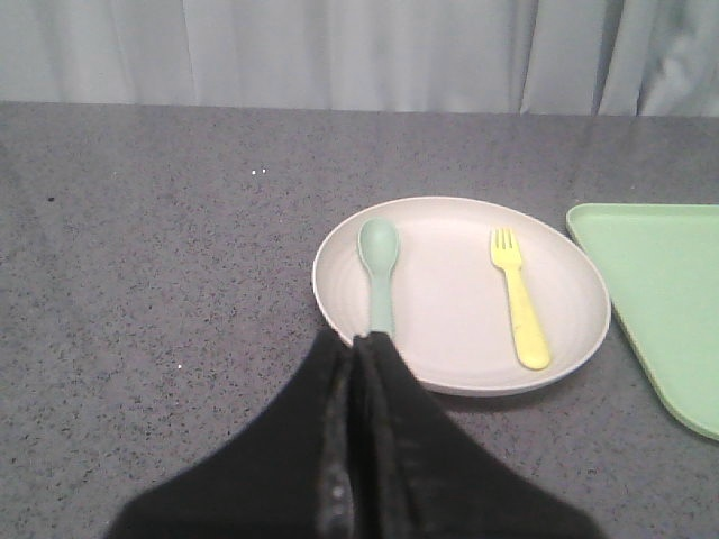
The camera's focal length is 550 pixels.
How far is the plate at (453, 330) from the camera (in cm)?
42.6
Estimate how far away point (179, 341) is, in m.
0.402
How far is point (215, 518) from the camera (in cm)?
5.7
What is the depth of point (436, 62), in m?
0.715
